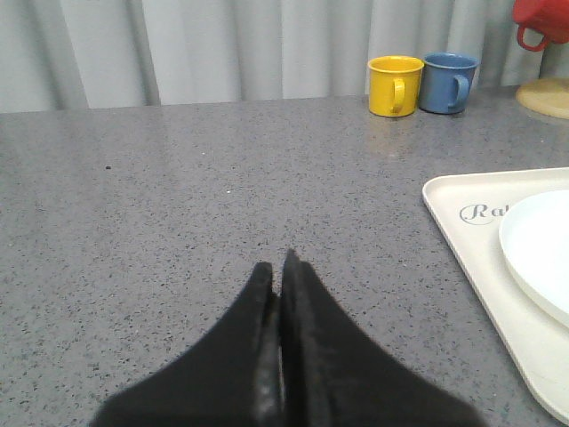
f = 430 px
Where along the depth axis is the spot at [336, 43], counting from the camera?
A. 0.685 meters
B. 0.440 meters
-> A.
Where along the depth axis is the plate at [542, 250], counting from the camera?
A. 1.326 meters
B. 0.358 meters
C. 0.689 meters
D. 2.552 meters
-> B.
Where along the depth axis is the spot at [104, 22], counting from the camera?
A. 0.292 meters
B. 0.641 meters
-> B.
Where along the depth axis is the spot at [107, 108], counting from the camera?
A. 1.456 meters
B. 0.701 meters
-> B.
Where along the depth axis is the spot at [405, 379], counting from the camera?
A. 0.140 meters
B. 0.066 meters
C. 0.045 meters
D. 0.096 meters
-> B.
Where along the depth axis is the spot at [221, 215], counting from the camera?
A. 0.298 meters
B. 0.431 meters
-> B.
